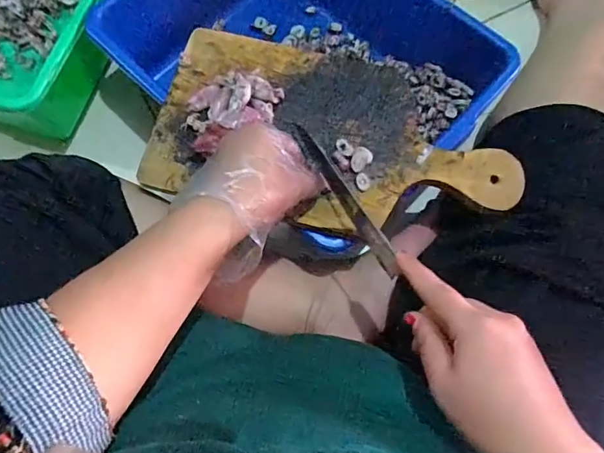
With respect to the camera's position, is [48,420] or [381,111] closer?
[48,420]

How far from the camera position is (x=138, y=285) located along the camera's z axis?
0.296m

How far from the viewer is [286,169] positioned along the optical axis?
36.9cm

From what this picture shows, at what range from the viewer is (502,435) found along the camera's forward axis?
0.276 m

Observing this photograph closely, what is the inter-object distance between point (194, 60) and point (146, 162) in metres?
0.119

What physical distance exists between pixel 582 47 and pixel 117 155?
0.606m

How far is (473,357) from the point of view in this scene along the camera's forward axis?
290mm

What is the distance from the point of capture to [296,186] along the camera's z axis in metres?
0.371

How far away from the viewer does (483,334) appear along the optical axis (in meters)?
0.292

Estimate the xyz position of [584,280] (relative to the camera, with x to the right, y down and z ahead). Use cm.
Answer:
(24.7, 4.8, 42.2)

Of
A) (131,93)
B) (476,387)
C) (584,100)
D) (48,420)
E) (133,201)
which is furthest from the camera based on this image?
(131,93)

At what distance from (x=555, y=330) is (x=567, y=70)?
13.34 inches

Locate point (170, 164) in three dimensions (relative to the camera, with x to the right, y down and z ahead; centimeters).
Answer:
(-12.5, -5.9, 44.2)

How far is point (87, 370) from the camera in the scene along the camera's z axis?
27.4 cm

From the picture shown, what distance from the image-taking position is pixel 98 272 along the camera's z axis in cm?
30.1

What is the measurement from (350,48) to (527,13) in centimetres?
25.3

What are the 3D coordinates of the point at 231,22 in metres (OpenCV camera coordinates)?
(-0.098, -0.286, 0.656)

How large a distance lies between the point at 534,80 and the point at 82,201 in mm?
547

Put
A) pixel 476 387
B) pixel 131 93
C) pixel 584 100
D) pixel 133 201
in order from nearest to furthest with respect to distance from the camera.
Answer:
pixel 476 387, pixel 133 201, pixel 584 100, pixel 131 93

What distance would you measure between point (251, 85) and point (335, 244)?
0.172 meters

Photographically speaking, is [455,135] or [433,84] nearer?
[455,135]

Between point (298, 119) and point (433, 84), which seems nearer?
point (298, 119)

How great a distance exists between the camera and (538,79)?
1.963ft
